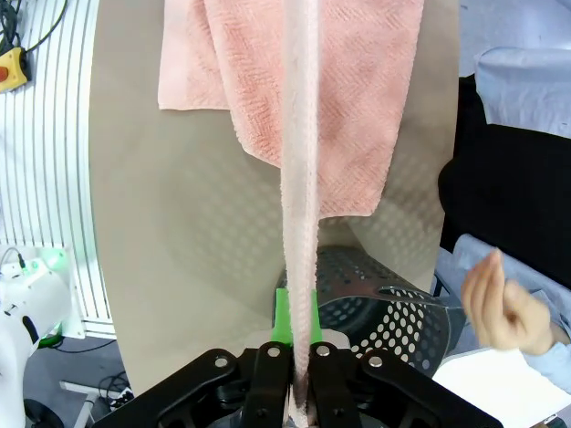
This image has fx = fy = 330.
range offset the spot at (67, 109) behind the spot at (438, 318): 16.6 centimetres.
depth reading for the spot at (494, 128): 42.8 centimetres.
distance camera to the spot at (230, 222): 49.9 centimetres.
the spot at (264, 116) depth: 45.1 centimetres.
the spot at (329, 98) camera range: 46.8 centimetres.
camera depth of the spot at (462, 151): 49.0 centimetres.
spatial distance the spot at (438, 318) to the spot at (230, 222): 32.8 centimetres.
